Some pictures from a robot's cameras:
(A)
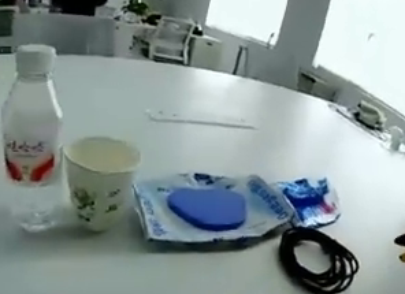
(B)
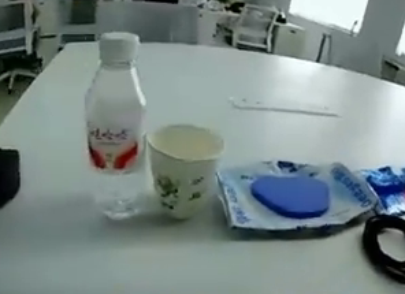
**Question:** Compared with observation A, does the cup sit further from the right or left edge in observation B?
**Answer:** left

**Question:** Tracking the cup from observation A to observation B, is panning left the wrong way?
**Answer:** yes

